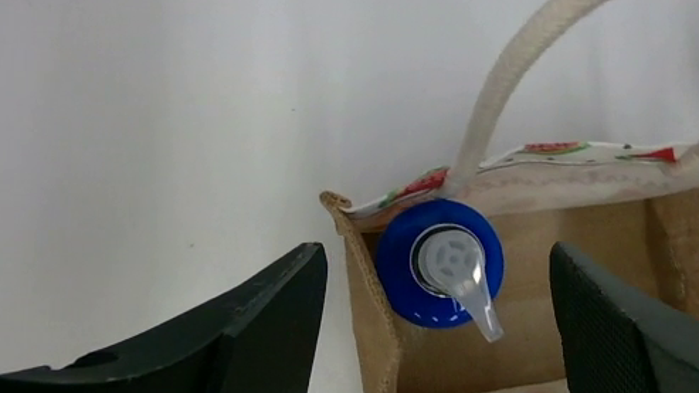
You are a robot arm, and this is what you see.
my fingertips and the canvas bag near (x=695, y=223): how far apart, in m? roughly 0.222 m
